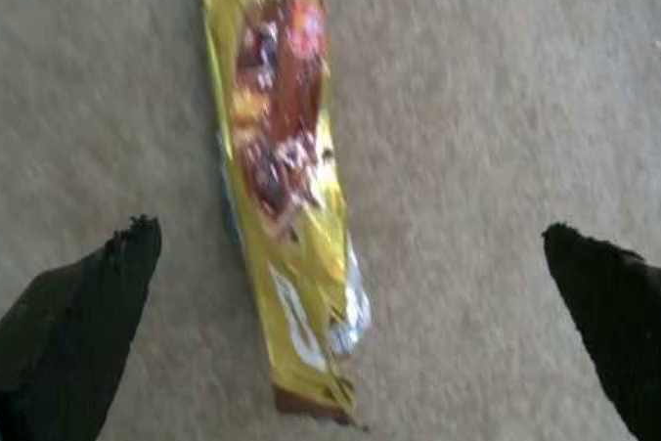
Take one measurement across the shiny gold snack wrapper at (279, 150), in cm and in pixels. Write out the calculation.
Physical size ≈ 5.0 cm
Endpoints: (222, 158), (333, 144)
Size in the image = sqrt((333 - 222)^2 + (158 - 144)^2) = 112 px
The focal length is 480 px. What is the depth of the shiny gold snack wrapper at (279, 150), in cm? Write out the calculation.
Depth = focal length * physical size / size in the image = 480 * 5.0 / 112 = 21.4 cm
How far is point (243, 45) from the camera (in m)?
0.20
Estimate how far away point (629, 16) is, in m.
0.47
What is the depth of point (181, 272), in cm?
19.1
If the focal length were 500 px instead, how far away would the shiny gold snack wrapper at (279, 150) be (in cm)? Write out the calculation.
Depth = focal length * physical size / size in the image = 500 * 5.0 / 112 = 22.3 cm
